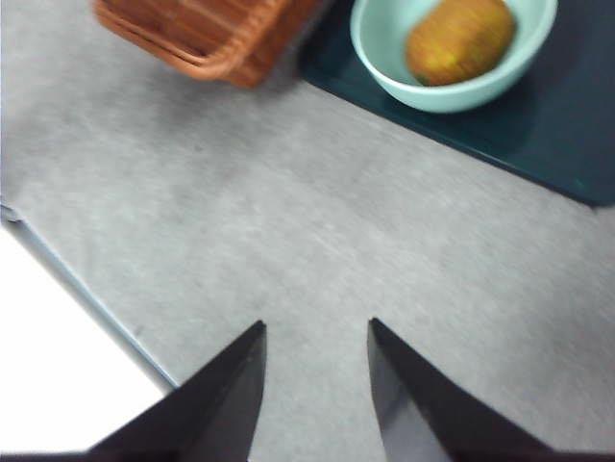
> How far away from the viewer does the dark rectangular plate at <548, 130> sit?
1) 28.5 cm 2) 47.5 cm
1
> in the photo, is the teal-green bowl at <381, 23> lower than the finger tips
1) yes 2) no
2
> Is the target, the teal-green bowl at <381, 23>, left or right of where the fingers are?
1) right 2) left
1
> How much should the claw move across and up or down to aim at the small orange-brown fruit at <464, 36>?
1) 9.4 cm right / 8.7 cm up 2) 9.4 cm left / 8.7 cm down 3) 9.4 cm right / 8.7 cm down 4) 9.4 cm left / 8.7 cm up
1
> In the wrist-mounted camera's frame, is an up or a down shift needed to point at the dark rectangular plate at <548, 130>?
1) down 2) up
2
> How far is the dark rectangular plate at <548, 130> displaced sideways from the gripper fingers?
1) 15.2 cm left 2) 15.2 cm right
2
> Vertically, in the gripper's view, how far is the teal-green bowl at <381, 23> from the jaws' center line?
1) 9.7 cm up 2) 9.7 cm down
1
